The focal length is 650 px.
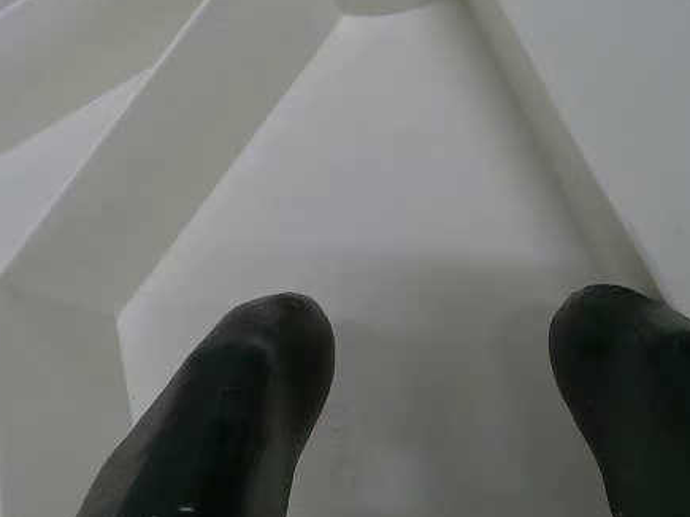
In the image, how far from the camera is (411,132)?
139 mm

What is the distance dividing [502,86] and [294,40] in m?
0.05

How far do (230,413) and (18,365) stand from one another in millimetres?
82

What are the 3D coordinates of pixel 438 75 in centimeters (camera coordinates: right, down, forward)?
(2.1, -4.1, 14.2)

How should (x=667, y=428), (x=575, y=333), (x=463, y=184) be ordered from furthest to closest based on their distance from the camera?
(x=463, y=184) → (x=575, y=333) → (x=667, y=428)

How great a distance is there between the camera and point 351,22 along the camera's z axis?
0.507 ft

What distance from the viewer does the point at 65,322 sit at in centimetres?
14.1

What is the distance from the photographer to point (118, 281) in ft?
0.49

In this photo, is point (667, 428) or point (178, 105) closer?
point (667, 428)

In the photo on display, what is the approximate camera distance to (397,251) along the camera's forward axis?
12.8cm

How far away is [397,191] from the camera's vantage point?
134 millimetres

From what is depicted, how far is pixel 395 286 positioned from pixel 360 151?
1.33 inches

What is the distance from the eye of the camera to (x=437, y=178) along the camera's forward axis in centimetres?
13.2

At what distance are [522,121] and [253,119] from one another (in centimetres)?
6.3

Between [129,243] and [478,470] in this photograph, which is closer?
[478,470]

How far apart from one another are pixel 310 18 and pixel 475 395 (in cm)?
9.3

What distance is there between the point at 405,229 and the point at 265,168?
39 millimetres

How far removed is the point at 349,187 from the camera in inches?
5.47

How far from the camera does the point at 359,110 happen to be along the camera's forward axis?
14.6 cm

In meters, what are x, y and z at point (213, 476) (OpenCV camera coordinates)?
(-0.012, 0.021, 0.062)

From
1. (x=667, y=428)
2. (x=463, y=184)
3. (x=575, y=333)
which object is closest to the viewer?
(x=667, y=428)

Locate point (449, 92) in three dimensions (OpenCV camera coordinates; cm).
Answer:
(2.3, -3.6, 13.9)
